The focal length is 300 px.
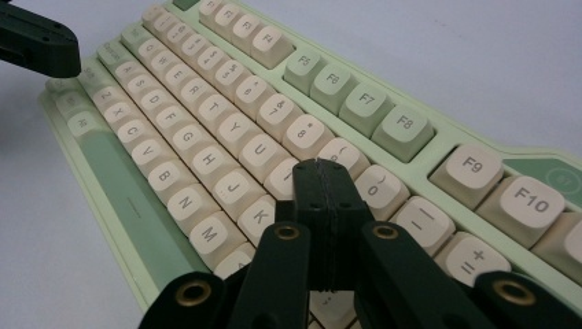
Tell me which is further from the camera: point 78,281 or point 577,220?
point 78,281

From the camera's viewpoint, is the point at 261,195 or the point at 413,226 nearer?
the point at 413,226

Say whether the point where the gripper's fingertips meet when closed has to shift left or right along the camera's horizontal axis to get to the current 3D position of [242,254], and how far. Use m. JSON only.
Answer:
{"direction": "left", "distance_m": 0.027}

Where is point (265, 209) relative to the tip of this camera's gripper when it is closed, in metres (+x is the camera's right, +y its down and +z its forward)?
(-0.019, 0.011, 0.004)

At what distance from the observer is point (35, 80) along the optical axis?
0.245m

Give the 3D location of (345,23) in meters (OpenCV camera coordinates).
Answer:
(0.039, -0.100, 0.212)

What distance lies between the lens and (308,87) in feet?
0.467

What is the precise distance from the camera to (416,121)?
0.114 metres

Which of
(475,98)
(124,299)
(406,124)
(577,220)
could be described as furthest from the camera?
(475,98)

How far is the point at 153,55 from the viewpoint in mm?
182

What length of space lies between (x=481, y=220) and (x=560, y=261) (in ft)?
0.073

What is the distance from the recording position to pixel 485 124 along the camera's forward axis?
15.1 cm

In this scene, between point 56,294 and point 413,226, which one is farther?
point 56,294

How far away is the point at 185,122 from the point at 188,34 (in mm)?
67

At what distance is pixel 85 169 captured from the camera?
0.504 ft

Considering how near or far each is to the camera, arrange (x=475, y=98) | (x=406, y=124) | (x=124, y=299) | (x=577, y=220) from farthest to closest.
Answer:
(x=475, y=98) → (x=124, y=299) → (x=406, y=124) → (x=577, y=220)

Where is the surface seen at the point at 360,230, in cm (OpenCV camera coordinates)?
(1.6, 1.5, 6.8)

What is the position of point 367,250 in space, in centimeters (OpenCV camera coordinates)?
(1.6, 1.8, 6.2)

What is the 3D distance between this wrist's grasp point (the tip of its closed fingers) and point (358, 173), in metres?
0.018

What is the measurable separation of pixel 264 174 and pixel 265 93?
0.041 metres

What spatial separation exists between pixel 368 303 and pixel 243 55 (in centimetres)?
14.4

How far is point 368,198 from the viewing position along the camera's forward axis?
10.7cm

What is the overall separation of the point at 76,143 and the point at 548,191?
0.212 meters

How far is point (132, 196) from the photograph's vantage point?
5.23 inches

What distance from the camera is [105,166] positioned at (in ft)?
0.482

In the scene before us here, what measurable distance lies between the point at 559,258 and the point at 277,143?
0.104 meters

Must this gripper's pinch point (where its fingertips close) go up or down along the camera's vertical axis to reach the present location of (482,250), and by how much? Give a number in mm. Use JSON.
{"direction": "down", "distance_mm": 20}
